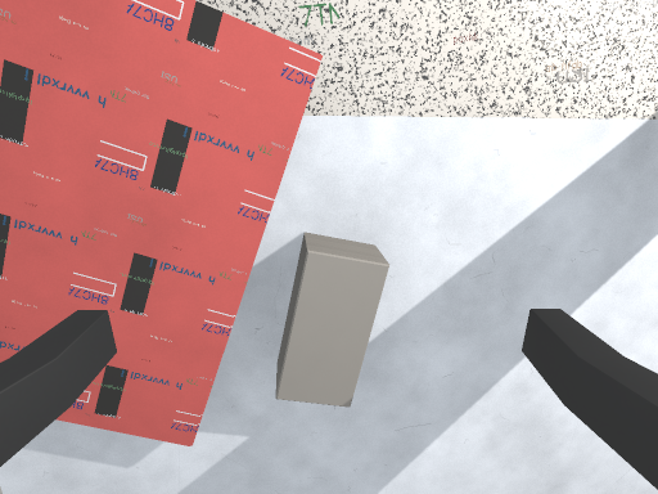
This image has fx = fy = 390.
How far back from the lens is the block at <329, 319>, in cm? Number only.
19.1
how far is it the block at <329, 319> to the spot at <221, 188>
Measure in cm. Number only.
8.1
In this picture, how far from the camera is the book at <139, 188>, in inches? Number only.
6.7
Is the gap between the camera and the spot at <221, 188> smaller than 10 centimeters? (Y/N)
N.
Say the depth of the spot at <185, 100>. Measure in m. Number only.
0.162
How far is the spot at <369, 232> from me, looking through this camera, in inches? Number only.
8.5
